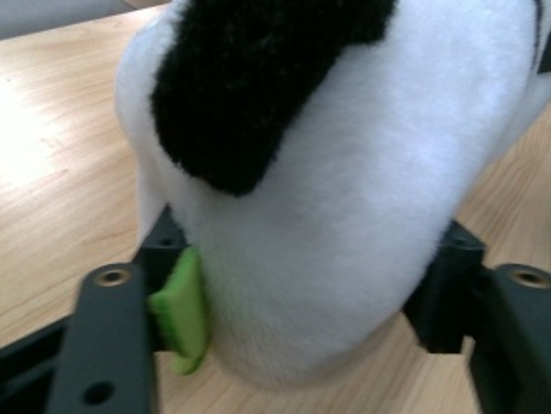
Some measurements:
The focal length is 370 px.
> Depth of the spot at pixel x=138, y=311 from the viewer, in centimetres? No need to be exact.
approximately 6 cm
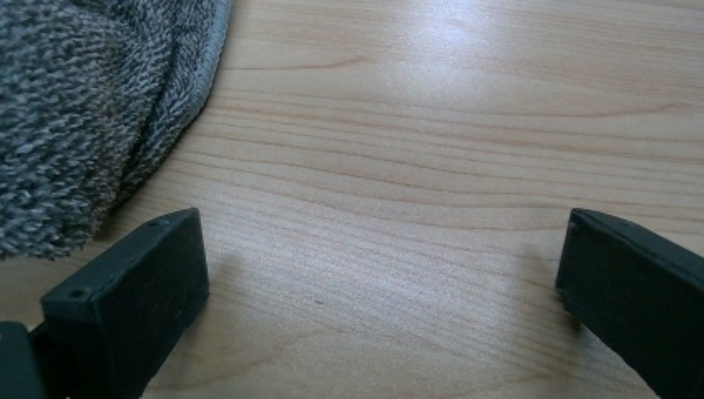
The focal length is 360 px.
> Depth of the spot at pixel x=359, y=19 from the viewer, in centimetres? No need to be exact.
approximately 15 cm
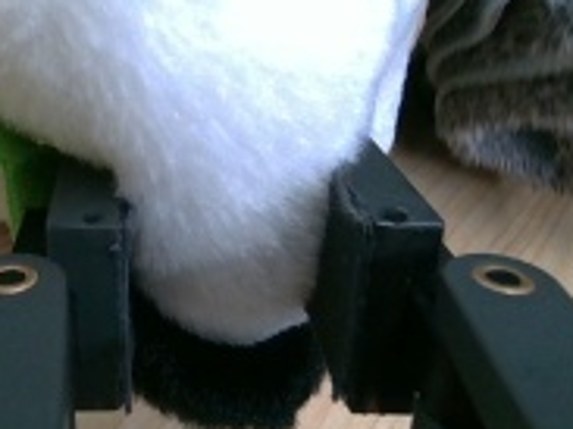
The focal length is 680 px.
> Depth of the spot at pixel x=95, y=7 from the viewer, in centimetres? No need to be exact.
approximately 7 cm
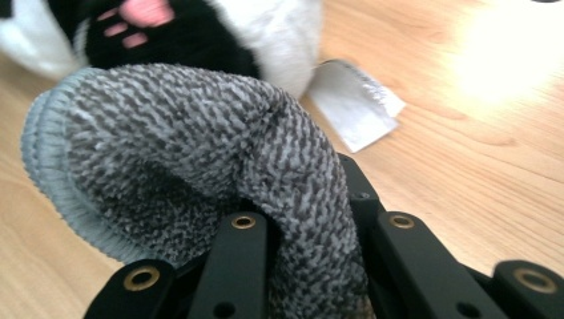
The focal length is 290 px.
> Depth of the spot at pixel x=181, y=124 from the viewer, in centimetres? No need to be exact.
approximately 7 cm
